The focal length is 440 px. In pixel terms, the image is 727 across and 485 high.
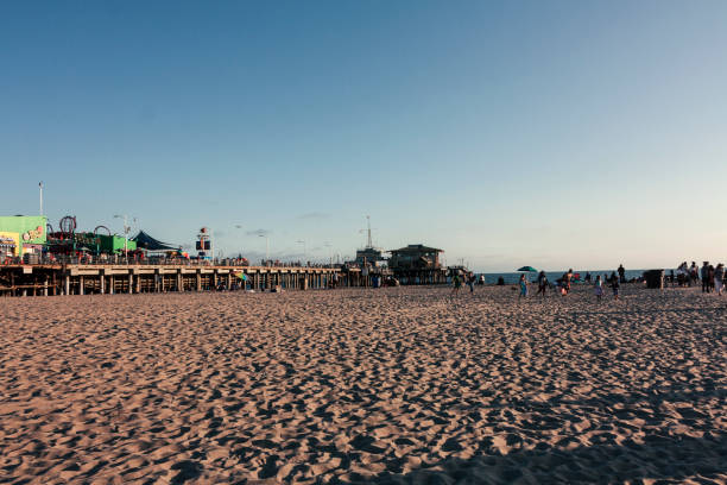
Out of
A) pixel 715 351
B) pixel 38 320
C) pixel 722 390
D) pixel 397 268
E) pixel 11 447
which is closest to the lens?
pixel 11 447

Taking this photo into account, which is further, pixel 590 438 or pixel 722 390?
pixel 722 390

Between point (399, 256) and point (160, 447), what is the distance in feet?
219

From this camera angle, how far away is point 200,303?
20.3 m

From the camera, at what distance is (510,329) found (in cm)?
1135

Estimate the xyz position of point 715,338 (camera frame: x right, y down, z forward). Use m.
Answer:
(7.72, 2.10, 9.58)

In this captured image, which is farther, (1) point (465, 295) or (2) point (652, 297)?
(1) point (465, 295)

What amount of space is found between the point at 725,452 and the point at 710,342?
20.5 feet

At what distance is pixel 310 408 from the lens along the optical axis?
5.38 meters

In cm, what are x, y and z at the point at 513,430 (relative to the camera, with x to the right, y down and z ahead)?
(160, 201, 466)

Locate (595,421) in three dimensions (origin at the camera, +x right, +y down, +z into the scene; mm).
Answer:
(2593, 1996, 4879)

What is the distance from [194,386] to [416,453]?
362 centimetres

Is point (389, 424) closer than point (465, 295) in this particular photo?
Yes

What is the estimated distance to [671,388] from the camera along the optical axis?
236 inches

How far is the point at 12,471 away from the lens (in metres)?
3.80

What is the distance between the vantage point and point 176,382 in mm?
6504

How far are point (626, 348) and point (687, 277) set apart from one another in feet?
85.8

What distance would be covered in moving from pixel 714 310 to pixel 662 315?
8.18ft

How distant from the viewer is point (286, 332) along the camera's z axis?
11180 millimetres

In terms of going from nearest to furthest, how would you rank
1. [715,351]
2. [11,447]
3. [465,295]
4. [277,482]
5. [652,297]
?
1. [277,482]
2. [11,447]
3. [715,351]
4. [652,297]
5. [465,295]

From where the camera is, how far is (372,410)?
17.3 feet

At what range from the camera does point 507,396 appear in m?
5.77

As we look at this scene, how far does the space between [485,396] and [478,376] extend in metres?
1.01
